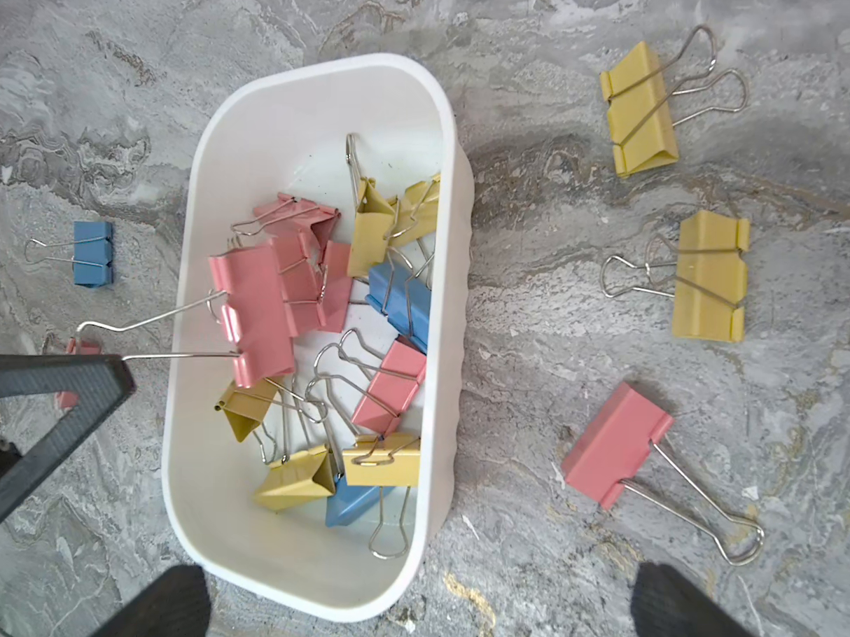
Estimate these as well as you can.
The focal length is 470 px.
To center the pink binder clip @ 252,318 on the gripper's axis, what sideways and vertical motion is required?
2.8 in left, then 0.2 in up.

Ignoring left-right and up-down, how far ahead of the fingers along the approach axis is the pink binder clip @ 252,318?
4.2 in.

